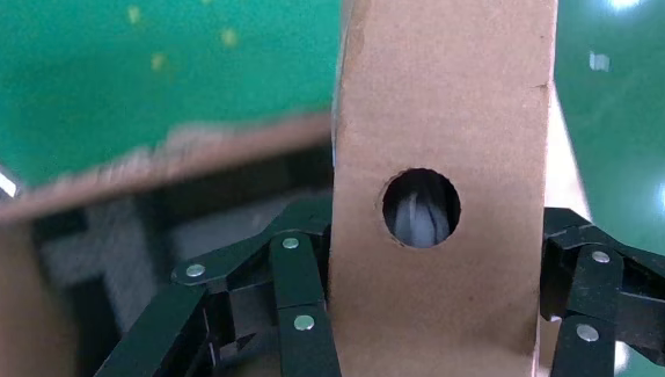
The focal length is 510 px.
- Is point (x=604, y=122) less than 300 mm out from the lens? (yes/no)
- no
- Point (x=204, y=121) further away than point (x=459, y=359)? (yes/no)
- yes
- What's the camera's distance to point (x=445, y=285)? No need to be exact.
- 116 mm
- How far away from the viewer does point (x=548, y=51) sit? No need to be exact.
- 109 mm
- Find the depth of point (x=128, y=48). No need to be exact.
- 527 mm
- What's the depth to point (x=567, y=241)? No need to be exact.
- 117 mm
